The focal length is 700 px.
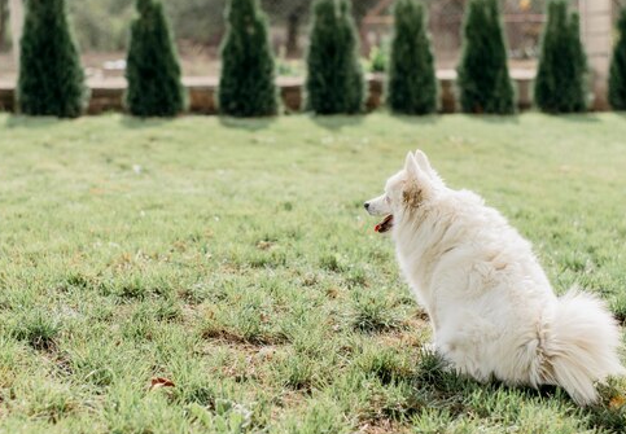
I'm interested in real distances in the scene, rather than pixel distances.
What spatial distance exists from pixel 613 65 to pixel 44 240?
9.90 metres

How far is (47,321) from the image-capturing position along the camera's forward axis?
3190mm

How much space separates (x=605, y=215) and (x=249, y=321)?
3.51 metres

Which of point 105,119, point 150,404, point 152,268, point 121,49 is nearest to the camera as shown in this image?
point 150,404

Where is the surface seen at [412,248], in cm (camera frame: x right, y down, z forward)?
(46, 14, 326)

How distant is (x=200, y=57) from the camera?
1813 cm

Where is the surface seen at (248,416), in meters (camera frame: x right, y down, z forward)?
(-0.23, 0.71, 2.52)

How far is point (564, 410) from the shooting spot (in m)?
2.63

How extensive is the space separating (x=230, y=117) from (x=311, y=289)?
267 inches

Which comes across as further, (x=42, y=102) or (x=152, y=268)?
(x=42, y=102)

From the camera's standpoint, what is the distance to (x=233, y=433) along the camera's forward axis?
2391 millimetres

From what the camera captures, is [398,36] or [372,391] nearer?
[372,391]

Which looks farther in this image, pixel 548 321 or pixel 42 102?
pixel 42 102

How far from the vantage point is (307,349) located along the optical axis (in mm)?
3163

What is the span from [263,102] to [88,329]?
7509 mm

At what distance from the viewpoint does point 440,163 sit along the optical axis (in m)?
7.62

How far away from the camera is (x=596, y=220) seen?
5.49m

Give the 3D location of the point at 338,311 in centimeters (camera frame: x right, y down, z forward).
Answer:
(14, 49, 368)

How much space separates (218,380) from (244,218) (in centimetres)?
257

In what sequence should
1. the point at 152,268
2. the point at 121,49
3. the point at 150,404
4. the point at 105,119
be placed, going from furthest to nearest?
the point at 121,49, the point at 105,119, the point at 152,268, the point at 150,404

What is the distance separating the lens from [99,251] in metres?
4.27

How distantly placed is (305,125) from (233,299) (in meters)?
6.26

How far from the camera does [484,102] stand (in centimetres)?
1114
